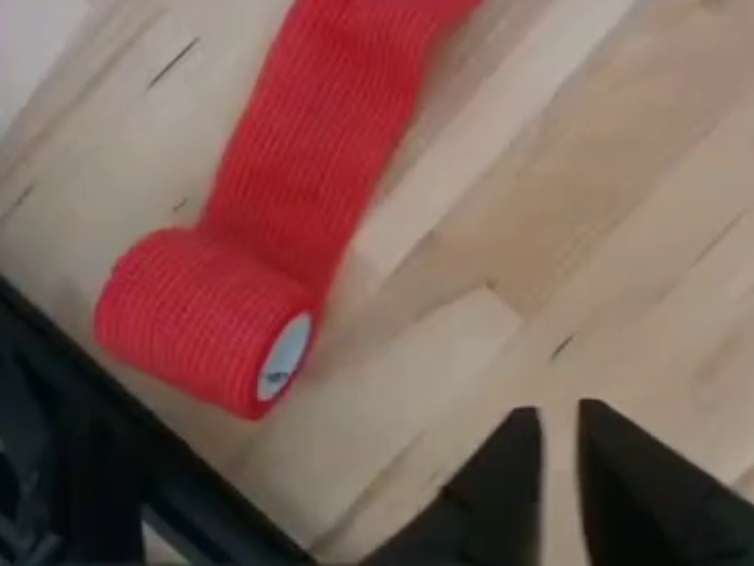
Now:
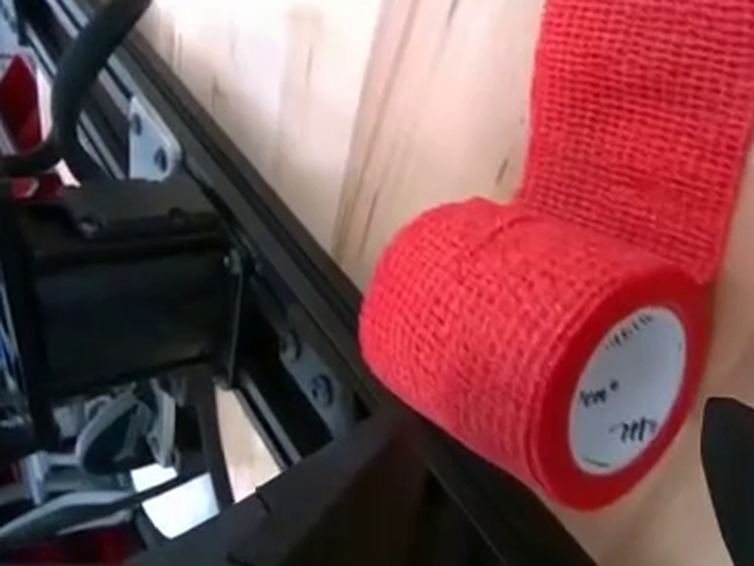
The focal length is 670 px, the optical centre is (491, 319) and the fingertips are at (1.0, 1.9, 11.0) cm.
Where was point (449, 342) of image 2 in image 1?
[190, 322]
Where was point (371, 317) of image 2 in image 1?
[114, 300]
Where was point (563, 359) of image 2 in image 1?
[267, 339]
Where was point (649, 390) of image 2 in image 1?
[288, 356]
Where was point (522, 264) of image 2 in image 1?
[240, 282]
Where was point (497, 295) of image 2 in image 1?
[225, 299]
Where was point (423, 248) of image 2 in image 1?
[162, 260]
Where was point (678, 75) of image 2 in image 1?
[315, 188]
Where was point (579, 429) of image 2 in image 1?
[262, 376]
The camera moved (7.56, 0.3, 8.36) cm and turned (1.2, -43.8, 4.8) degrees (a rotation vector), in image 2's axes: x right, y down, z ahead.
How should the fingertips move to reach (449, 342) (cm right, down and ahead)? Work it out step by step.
In image 1: (190, 322)
Lens distortion: small
With the camera's turn undone = (190, 322) rotated by (-1.2, 43.8, -4.8) degrees = (731, 339)
Disparity in x = 731 − 449 = 282 px
Pixels from centre = 731 − 491 = 240 px
Depth = (focal length × move right − pixels from centre × move ahead) ÷ disparity = (670 × 7.56 − 240 × 8.36) ÷ 282 = (5065.2 − 2006.4) ÷ 282 = 3058.8 ÷ 282 = 10.8 cm
Right of the camera = (x − centre x) × depth ÷ focal length = (449 − 491) × 10.8 ÷ 670 = -0.7 cm
Down from the camera = (y − centre y) × depth ÷ focal length = (342 − 319) × 10.8 ÷ 670 = 0.4 cm
Offset = (right, down, depth) − fingertips = (-0.7, 0.4, 10.8) − (1.0, 1.9, 11.0) = (-1.7, -1.5, -0.2) cm
Is that point where the fingertips would close? maybe
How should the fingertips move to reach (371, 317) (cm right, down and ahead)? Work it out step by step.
In image 1: (114, 300)
Lens distortion: small
With the camera's turn undone = (114, 300) rotated by (-1.2, 43.8, -4.8) degrees = (663, 323)
Disparity in x = 663 − 371 = 292 px
Pixels from centre = 663 − 491 = 172 px
Depth = (focal length × move right − pixels from centre × move ahead) ÷ disparity = (670 × 7.56 − 172 × 8.36) ÷ 292 = (5065.2 − 1437.92) ÷ 292 = 3627.28 ÷ 292 = 12.4 cm
Right of the camera = (x − centre x) × depth ÷ focal length = (371 − 491) × 12.4 ÷ 670 = -2.2 cm
Down from the camera = (y − centre y) × depth ÷ focal length = (317 − 319) × 12.4 ÷ 670 = 0.0 cm
Offset = (right, down, depth) − fingertips = (-2.2, 0.0, 12.4) − (1.0, 1.9, 11.0) = (-3.2, -1.9, 1.4) cm
Is that point where the fingertips would close? no
